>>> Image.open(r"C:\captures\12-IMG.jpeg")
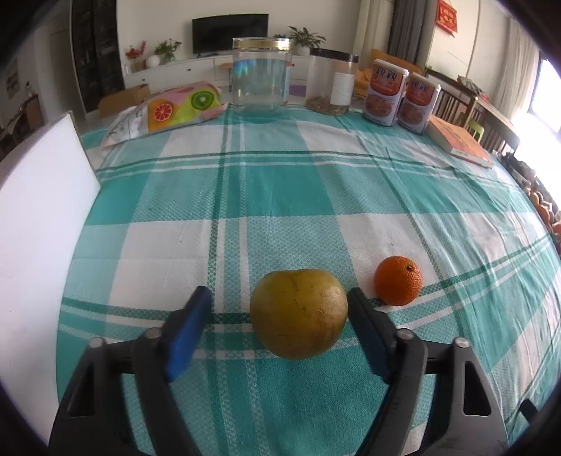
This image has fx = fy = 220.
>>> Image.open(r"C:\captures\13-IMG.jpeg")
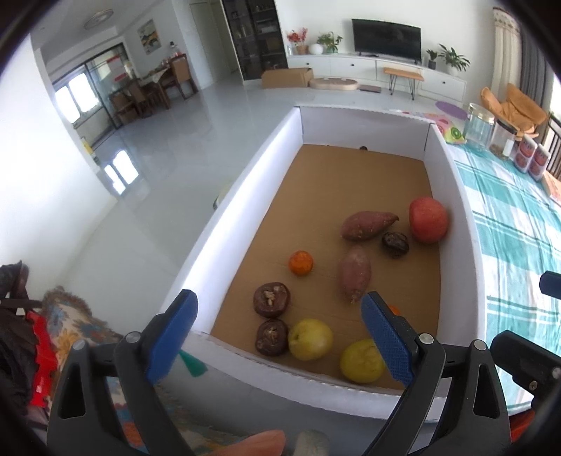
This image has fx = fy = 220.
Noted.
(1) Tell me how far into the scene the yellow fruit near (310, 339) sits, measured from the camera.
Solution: 19.2 centimetres
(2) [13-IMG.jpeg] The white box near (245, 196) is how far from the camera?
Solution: 28.5 centimetres
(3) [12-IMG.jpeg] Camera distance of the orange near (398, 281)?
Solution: 11.7 centimetres
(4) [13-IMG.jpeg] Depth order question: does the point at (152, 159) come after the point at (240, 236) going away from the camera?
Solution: yes
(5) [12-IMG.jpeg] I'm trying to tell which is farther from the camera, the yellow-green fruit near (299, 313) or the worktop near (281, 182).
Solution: the worktop
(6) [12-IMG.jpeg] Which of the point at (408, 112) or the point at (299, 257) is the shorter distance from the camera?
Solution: the point at (299, 257)
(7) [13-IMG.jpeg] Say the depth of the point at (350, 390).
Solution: 11.6 centimetres
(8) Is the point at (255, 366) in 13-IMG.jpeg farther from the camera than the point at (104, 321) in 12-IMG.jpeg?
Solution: yes
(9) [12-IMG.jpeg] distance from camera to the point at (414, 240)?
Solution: 16.5 centimetres
